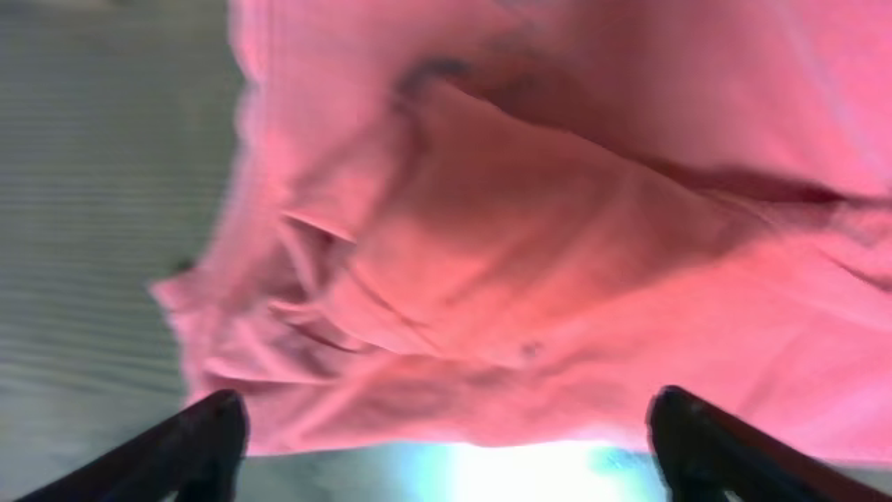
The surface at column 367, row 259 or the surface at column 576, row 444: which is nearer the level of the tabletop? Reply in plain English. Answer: It's the surface at column 576, row 444.
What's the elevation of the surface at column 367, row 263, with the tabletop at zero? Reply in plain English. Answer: Its height is 34mm.
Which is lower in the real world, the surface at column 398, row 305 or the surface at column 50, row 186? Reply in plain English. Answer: It's the surface at column 50, row 186.
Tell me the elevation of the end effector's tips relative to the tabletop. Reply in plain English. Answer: I'd estimate 98mm.
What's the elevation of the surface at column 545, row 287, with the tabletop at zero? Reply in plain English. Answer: Its height is 31mm.
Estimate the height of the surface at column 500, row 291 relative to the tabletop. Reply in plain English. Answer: It's 32mm up.
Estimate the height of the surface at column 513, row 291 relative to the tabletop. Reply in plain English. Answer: It's 32mm up.
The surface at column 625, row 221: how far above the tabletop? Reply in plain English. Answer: Its height is 27mm.
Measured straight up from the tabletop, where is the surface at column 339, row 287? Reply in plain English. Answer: It's 34mm up.
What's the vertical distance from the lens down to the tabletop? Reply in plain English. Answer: The camera is at 188mm.
